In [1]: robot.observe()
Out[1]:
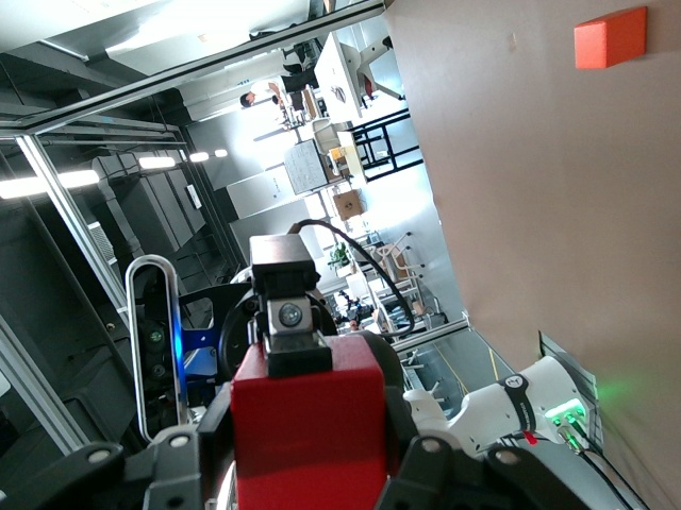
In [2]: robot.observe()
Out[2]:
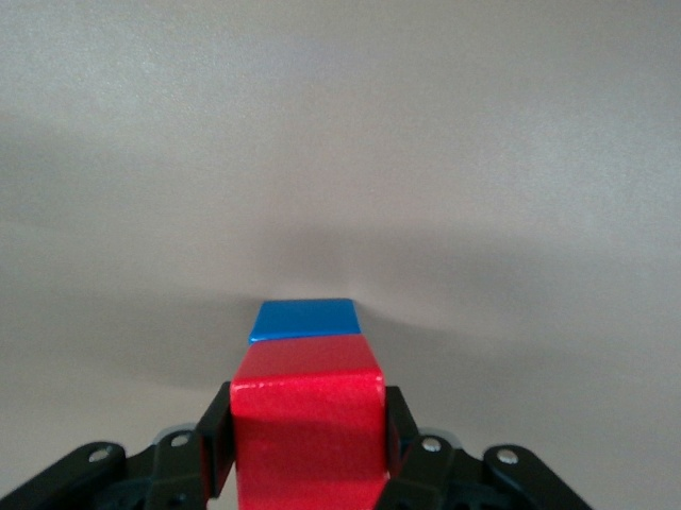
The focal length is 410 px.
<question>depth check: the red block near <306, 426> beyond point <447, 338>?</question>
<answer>nope</answer>
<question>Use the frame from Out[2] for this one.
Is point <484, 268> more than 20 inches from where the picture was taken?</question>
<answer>nope</answer>
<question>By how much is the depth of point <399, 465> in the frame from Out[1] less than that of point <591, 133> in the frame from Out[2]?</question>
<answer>3.5 inches</answer>
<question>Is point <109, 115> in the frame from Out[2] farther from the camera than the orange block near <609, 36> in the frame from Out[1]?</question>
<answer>nope</answer>
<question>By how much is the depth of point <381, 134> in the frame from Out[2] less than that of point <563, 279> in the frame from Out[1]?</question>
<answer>23.6 inches</answer>
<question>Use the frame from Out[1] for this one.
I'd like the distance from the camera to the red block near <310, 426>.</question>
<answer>approximately 5.3 inches</answer>
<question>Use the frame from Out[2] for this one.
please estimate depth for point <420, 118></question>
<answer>approximately 8.1 inches</answer>
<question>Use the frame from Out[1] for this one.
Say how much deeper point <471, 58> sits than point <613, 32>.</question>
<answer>approximately 15.9 inches</answer>
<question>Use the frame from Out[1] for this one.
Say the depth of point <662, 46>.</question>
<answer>approximately 17.5 inches</answer>
